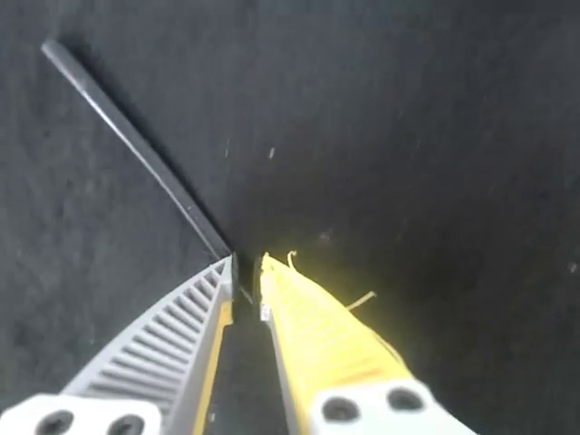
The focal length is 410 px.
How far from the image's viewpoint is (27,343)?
0.487 feet

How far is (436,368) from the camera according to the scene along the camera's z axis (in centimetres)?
14.7

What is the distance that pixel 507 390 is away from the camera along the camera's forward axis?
0.489ft

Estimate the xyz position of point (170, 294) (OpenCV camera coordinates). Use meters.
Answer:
(-0.028, 0.021, 0.105)

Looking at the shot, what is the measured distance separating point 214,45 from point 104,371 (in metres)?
0.088

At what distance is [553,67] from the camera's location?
115mm

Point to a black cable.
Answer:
[136,146]

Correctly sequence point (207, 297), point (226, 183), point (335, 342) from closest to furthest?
point (335, 342) < point (207, 297) < point (226, 183)

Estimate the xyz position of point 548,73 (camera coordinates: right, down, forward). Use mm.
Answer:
(76, -39, 116)

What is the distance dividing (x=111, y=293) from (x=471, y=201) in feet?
0.402

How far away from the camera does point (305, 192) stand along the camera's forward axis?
13.0 centimetres

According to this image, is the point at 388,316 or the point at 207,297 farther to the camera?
the point at 388,316

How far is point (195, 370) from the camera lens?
0.085m

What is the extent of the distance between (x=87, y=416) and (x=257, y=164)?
0.082 meters

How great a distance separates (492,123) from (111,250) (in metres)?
0.126

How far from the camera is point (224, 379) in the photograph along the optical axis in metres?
0.148

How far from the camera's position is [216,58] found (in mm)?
119

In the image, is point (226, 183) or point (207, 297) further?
point (226, 183)
